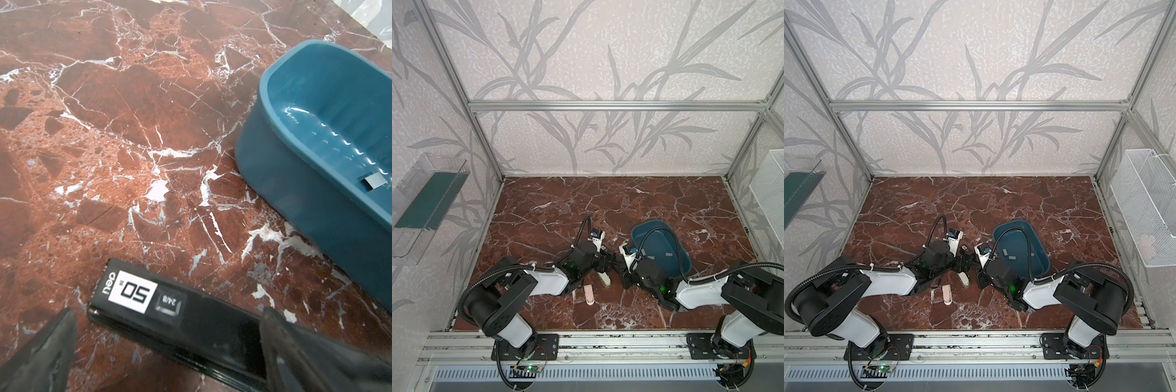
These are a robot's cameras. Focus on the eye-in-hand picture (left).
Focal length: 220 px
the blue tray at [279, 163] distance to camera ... 148 millimeters.
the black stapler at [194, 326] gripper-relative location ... Right by 13 millimeters, then down by 8 millimeters, then forward by 4 millimeters.
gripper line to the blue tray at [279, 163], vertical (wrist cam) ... Up by 39 millimeters.
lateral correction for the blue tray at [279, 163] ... Right.
